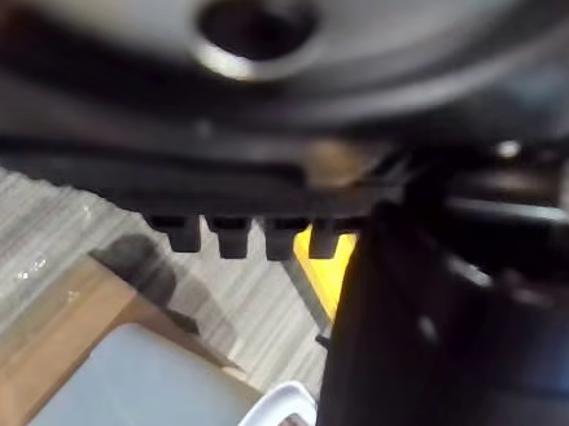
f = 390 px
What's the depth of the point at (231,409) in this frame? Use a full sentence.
The range from the camera to the point at (231,409) is 0.377 m.
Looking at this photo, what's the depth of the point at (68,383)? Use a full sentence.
The point at (68,383) has a depth from the camera of 0.523 m.
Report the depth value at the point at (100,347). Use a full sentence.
The depth of the point at (100,347) is 0.542 m.
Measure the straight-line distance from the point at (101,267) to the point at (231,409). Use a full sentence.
The real-world distance between the point at (101,267) and the point at (231,409) is approximately 0.407 m.
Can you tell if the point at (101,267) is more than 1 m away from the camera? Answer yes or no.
No.
